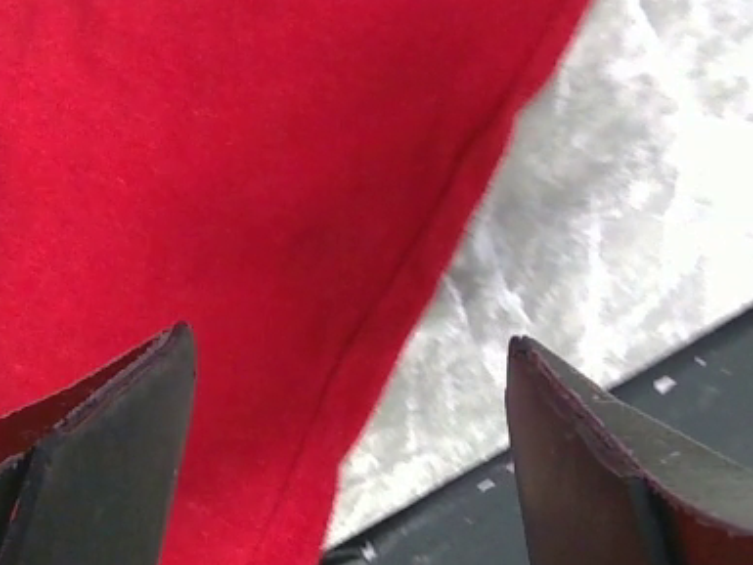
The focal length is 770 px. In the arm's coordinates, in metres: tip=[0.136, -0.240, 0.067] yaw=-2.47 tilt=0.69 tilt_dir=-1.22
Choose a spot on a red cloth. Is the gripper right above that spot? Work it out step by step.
Red cloth: at (132, 59)
Going straight down, the gripper lands at: (305, 278)
Gap right in the image ≈ -0.040 m
Gap up in the image ≈ 0.056 m
Image right, in the arm's axes = (cos(yaw), sin(yaw)) = (cos(-2.47), sin(-2.47)) = (-0.783, -0.622)
Image up, in the arm's axes = (-sin(yaw), cos(yaw)) = (0.622, -0.783)
Move = gap right × image right + gap up × image up = -0.040 × (-0.783, -0.622) + 0.056 × (0.622, -0.783) = (0.066, -0.019) m
Goal = tip + move = (0.136, -0.240) + (0.066, -0.019) = (0.202, -0.259) m
Distance to move = √(0.066² + (-0.019)²) = 0.069 m
Lined up (within 0.02 m)? 0.069 ≥ 0.02, so no
